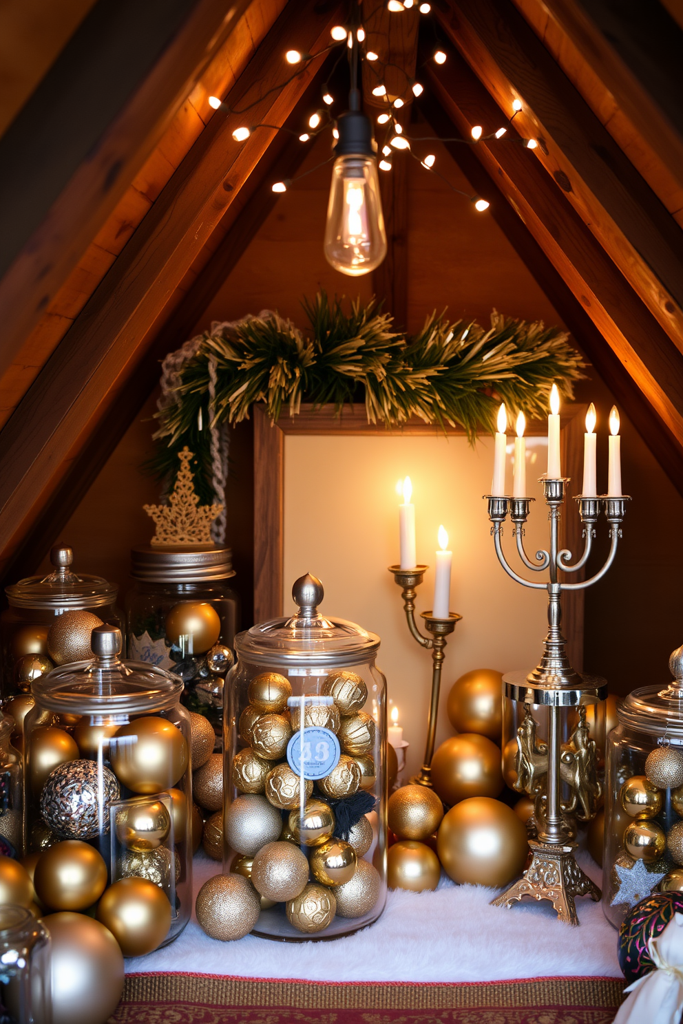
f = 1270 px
What is the depth separation between the glass apothecary jar located at (306, 772) and the lit white candle located at (407, 528), the farther of the two? 0.32 m.
Range to the brass candle holder located at (428, 643)? 1.73 m.
What's the depth to the glass jar lid located at (306, 635)? 1.43 m.
Along the camera's optical axis, how much farther is the spot at (249, 678) than the spot at (27, 34)? 0.29 m.
